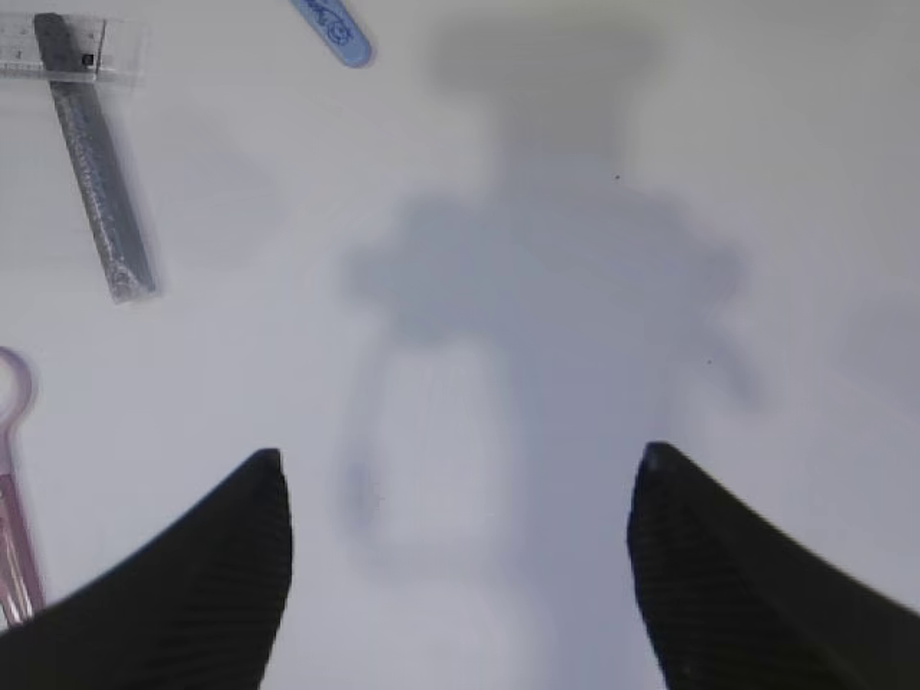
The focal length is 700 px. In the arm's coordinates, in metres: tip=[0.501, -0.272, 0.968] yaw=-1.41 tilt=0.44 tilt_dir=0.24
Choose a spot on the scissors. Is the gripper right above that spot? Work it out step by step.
Scissors: at (20, 590)
Where the gripper would land: (463, 382)
Error right in the image ≈ -0.185 m
Error up in the image ≈ -0.085 m
Image right, in the arm's axes = (cos(yaw), sin(yaw)) = (cos(-1.41), sin(-1.41)) = (0.160, -0.987)
Image up, in the arm's axes = (-sin(yaw), cos(yaw)) = (0.987, 0.160)
Move = error right × image right + error up × image up = -0.185 × (0.160, -0.987) + (-0.085) × (0.987, 0.160) = (-0.113, 0.169) m
New position = tip + move = (0.501, -0.272) + (-0.113, 0.169) = (0.388, -0.103) m
Length of the move = √((-0.113)² + 0.169²) = 0.203 m
Lined up (within 0.02 m)? 0.203 ≥ 0.02, so no
